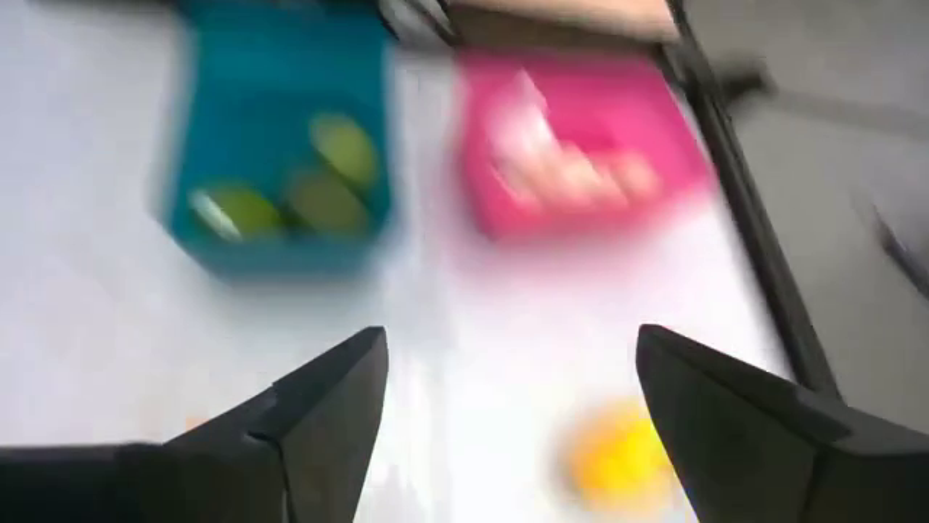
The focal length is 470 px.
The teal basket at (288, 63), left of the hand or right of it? Left, judging by the image.
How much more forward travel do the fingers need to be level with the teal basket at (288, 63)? That'd be 28.4 centimetres.
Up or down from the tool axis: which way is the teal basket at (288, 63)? Go up.
